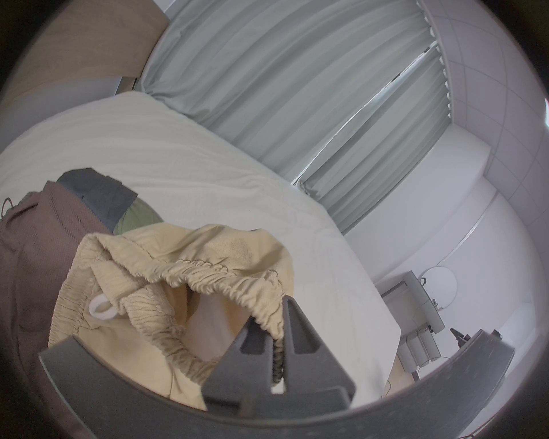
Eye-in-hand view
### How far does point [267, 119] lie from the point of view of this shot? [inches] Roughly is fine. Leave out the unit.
36

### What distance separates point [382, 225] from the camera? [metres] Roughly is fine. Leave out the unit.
1.83

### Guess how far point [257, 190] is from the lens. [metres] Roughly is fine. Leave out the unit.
0.67

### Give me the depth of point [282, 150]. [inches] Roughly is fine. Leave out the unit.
44

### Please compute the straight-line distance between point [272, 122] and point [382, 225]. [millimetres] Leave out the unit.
1950

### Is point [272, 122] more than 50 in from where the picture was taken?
No

